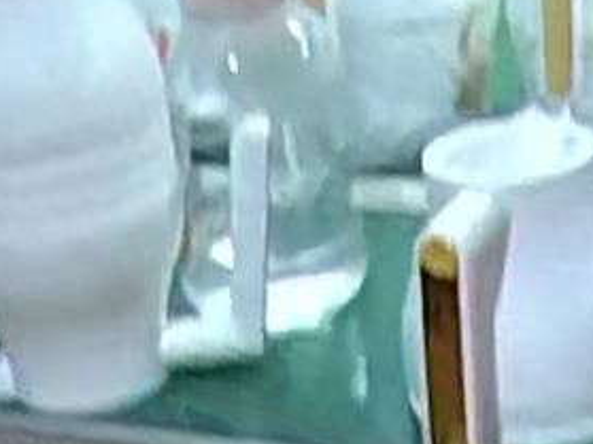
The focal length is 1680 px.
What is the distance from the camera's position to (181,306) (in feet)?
3.457

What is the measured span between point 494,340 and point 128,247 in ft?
0.767

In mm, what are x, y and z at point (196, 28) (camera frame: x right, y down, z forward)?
(-59, -116, 1024)

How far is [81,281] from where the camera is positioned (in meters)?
0.973

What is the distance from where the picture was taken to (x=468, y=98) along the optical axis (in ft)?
4.569

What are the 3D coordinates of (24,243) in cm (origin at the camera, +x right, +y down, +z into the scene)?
(-15.1, 1.2, 96.3)

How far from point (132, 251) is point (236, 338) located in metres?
0.085

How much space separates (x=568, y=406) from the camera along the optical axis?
0.867 meters

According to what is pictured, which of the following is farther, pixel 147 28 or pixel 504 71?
pixel 504 71

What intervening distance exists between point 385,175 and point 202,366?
0.273 m

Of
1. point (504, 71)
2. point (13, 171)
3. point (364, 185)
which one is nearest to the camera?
point (13, 171)

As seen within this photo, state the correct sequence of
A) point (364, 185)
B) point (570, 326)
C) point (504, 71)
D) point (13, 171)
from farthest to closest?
point (504, 71), point (364, 185), point (13, 171), point (570, 326)

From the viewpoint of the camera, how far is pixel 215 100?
1049 millimetres

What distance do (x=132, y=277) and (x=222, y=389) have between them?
93 millimetres

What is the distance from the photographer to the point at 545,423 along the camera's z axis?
868mm

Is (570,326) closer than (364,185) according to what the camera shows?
Yes

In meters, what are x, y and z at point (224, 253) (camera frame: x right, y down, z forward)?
(-0.045, 0.020, 1.061)

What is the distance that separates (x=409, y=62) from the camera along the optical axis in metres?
1.335

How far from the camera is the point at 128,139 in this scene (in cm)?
96.3

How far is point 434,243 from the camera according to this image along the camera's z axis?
32.44 inches

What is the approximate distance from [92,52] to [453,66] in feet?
1.563

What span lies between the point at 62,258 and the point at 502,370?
0.873ft

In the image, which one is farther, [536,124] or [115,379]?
[115,379]
